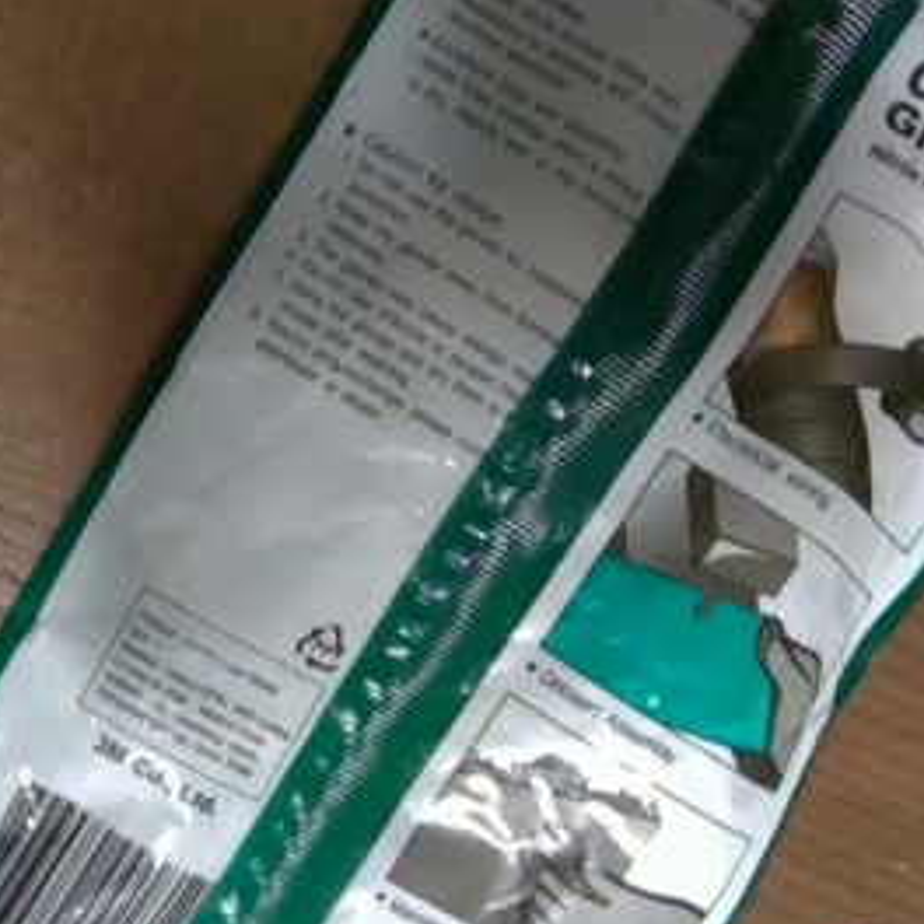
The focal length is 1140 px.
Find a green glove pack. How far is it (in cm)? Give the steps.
Position in the image: (593, 558)
Opposite edges: (226, 275), (845, 684)
Size in pixels = √((845 - 226)² + (684 - 275)²) = 742 px
Real size ≈ 12.4 cm
Depth = focal length · real size / size in pixels = 1140 · 12.4 / 742 = 19.1 cm
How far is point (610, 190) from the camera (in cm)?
17.8
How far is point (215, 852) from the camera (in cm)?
19.1
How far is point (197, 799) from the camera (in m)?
0.189
